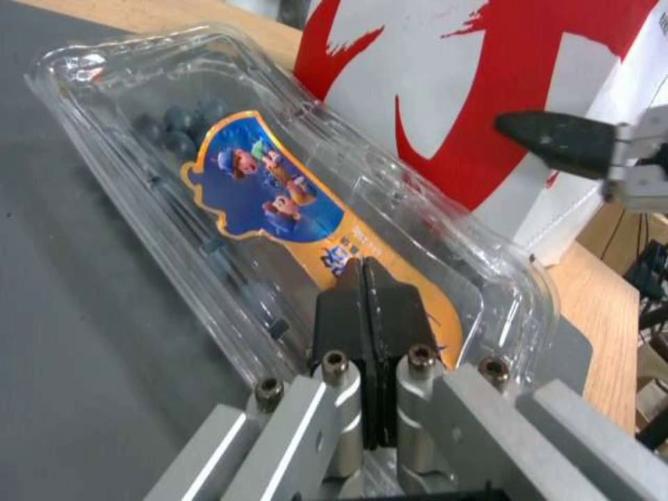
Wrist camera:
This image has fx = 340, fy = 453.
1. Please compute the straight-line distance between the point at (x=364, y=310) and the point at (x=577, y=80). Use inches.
7.2
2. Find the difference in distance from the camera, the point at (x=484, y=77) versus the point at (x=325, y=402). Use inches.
6.0
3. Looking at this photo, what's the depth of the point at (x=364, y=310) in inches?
4.7
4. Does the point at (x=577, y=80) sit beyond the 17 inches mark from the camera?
no
